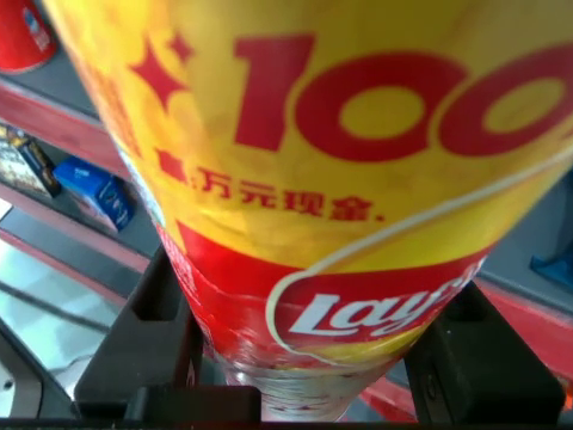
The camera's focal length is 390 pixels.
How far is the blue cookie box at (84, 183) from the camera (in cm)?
65.6
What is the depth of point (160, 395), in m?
0.068
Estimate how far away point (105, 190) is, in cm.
66.4
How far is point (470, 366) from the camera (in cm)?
7.4
